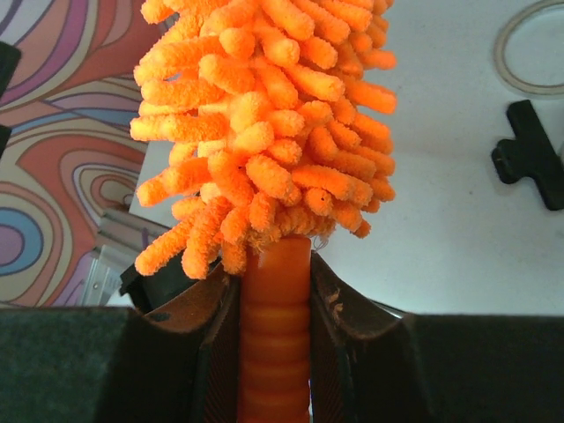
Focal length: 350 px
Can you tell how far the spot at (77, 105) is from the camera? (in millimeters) Estimated at 524 mm.
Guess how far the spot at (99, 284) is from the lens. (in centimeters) The depth is 56.4 cm.
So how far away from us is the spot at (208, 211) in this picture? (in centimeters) It's roughly 10.3 cm from the lens.
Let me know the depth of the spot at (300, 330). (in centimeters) 10.6 cm.
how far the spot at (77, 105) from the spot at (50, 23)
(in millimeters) Around 109 mm, point to point.
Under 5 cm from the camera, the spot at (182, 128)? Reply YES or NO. NO
